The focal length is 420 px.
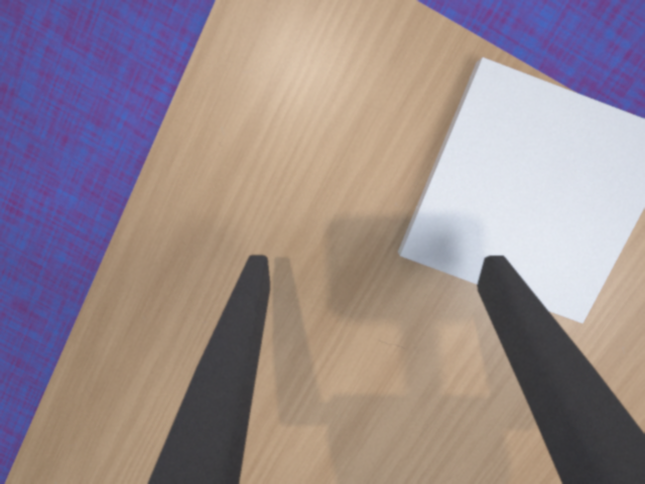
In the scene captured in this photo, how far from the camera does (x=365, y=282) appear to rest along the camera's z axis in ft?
0.56

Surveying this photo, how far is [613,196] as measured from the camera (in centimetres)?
15.3

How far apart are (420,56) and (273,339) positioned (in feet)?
0.41

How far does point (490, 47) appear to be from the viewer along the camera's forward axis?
0.15 m

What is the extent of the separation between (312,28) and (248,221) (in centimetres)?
7.6

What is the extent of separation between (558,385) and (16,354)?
0.701 feet

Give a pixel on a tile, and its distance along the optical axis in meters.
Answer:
(532, 188), 0.154 meters

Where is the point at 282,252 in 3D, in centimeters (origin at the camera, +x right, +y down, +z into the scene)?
(-1.6, 0.4, 17.1)

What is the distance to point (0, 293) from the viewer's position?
0.18 m

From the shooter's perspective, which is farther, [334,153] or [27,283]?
[27,283]

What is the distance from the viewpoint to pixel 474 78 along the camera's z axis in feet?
0.48

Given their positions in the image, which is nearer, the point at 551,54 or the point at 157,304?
the point at 551,54

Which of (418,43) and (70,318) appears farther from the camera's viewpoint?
(70,318)

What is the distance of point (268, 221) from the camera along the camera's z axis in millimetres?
168

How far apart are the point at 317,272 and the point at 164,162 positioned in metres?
0.07

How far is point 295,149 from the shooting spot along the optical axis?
0.16 m

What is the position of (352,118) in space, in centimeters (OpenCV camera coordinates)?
(1.1, -4.7, 15.9)

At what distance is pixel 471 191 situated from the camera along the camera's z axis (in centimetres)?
15.5
